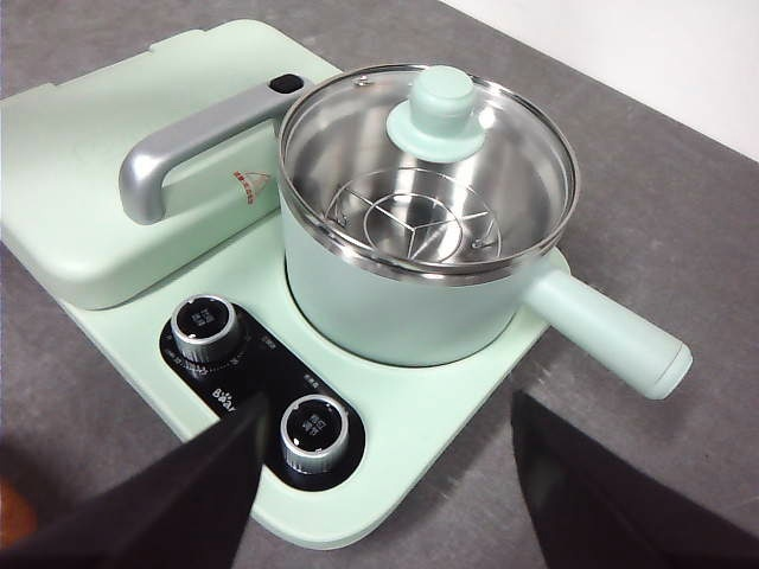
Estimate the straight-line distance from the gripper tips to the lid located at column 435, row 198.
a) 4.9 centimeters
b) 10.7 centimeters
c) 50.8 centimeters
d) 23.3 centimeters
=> d)
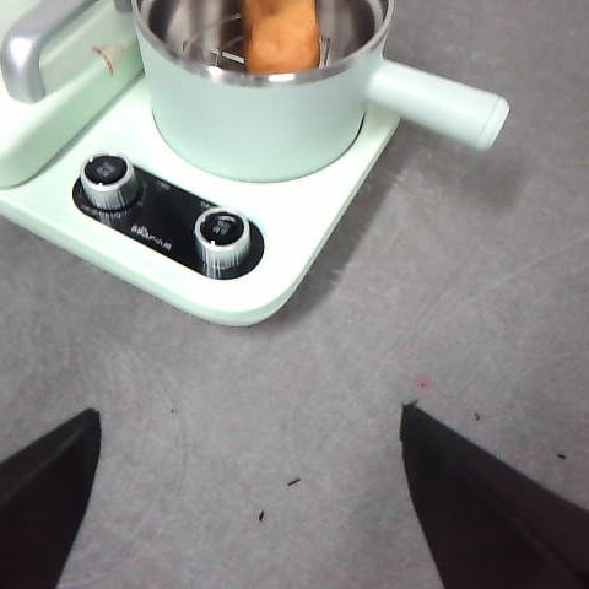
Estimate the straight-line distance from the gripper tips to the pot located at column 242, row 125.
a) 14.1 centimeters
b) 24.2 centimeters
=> b)
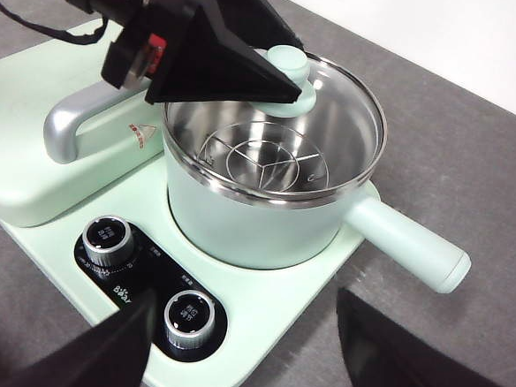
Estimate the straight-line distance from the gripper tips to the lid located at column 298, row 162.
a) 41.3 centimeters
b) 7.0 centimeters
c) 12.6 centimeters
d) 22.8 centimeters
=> d)
